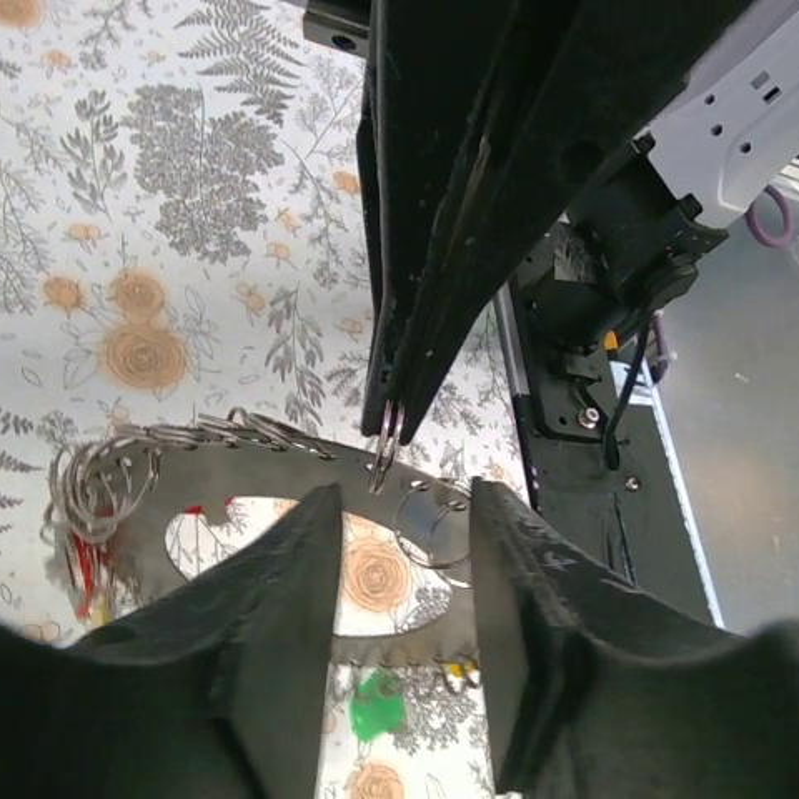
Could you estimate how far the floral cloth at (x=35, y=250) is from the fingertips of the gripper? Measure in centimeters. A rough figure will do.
34

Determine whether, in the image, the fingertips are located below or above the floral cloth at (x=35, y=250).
below

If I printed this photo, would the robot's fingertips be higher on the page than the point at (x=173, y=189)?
no

